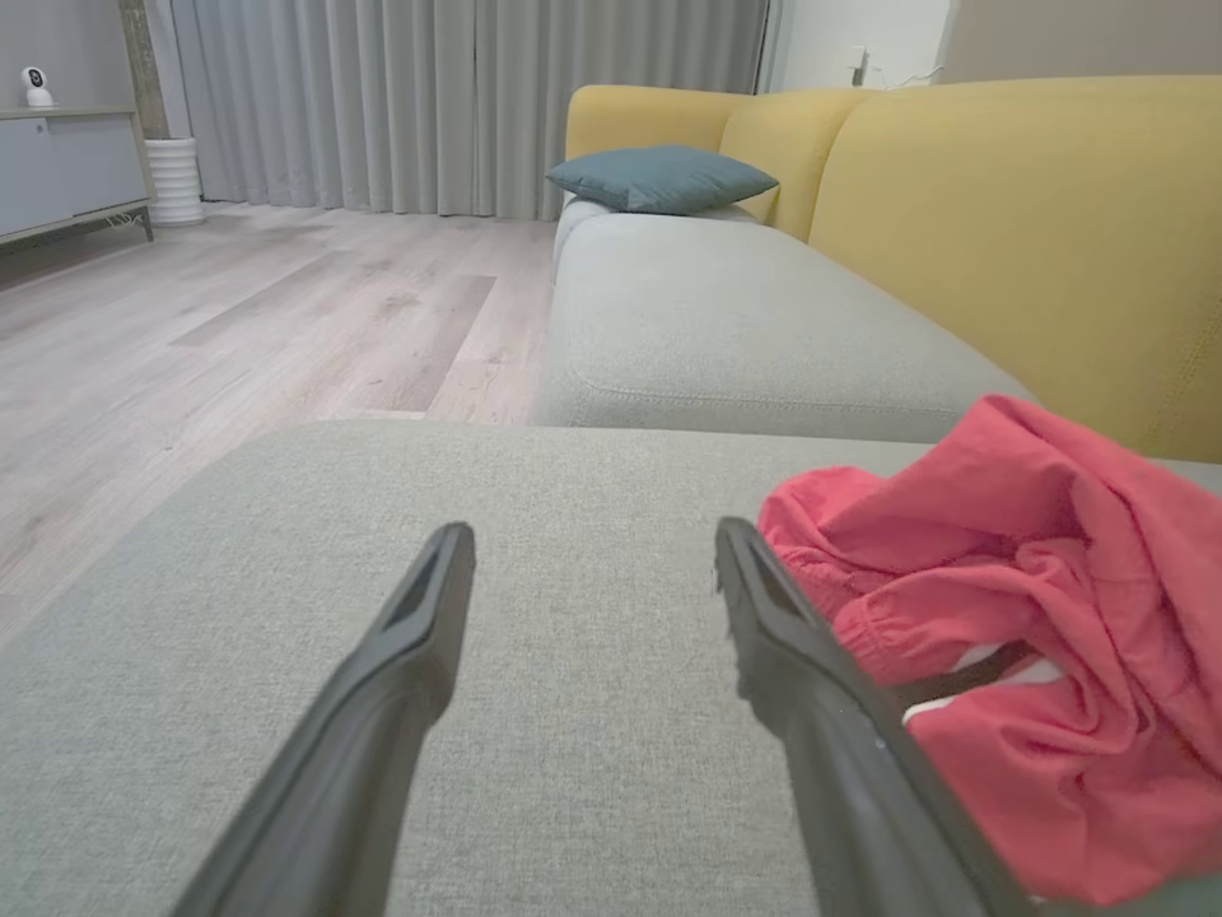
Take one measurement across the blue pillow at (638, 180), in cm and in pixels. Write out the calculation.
Actual span ≈ 62.7 cm
Opposite edges: (550, 180), (775, 180)
Apparent span = 775 − 550 = 225 px
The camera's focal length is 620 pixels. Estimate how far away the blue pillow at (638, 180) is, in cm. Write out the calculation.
Distance from the camera = focal length × actual span ÷ apparent span = 620 × 62.7 ÷ 225 = 172.8 cm
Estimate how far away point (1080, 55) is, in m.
1.094
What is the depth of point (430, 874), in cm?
18.9
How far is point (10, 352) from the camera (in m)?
1.453
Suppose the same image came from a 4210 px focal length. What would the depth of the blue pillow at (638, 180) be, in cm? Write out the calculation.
Distance from the camera = focal length × actual span ÷ apparent span = 4210 × 62.7 ÷ 225 = 1173.2 cm
